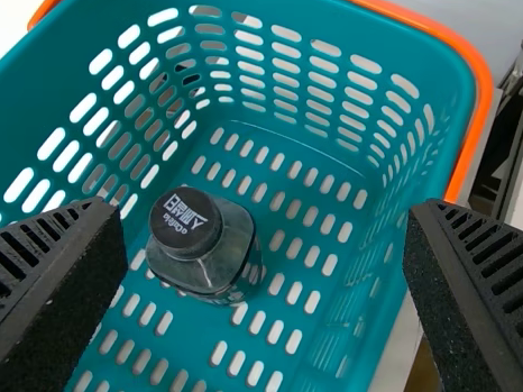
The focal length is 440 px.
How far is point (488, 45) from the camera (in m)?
0.655
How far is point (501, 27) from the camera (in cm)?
62.1
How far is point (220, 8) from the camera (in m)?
0.344
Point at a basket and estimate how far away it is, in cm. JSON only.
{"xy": [242, 78], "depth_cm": 40.8}
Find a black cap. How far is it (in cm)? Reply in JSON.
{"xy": [185, 217], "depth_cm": 24.9}
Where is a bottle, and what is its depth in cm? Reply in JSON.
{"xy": [202, 245], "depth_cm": 24.6}
